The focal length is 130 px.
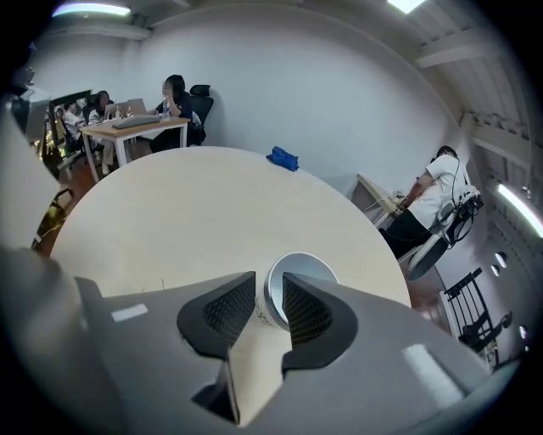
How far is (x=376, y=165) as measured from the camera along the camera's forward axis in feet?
4.435

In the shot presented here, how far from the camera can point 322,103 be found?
1135mm

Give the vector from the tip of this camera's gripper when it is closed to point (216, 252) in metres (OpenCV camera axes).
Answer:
(-0.076, 0.005, 0.065)

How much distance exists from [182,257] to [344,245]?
0.319m

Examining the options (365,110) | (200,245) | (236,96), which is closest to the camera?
(200,245)

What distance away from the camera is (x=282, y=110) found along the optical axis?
4.195 ft

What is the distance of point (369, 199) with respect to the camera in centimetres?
161.6

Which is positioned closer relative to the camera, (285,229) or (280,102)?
(285,229)

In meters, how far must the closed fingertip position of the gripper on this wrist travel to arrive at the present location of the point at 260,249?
0.096

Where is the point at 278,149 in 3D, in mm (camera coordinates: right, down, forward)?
(22, -302, 574)

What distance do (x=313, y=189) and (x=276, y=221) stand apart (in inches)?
11.00

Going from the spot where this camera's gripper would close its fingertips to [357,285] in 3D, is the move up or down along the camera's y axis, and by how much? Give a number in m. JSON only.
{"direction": "down", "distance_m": 0.085}

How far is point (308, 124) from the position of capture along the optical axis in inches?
51.56

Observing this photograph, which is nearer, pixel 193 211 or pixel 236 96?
pixel 193 211

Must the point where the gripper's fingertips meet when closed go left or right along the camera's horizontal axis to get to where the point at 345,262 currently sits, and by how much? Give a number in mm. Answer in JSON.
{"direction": "right", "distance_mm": 156}

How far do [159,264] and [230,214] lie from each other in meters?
0.145

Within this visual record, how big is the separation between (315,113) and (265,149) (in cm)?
76.9

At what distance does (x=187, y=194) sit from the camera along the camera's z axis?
23.9cm

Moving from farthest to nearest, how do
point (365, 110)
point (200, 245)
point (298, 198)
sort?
1. point (365, 110)
2. point (298, 198)
3. point (200, 245)

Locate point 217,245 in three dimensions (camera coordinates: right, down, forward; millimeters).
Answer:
(-85, 50, 180)

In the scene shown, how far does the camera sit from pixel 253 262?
7.07 inches

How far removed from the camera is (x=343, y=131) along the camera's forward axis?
125.6 cm

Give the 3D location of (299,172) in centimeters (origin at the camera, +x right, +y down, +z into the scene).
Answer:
(12.5, -19.7, 59.2)

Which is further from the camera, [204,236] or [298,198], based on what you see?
[298,198]

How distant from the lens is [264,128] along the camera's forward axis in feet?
4.724

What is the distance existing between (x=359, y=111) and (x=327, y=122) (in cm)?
41.2

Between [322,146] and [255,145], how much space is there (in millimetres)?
865
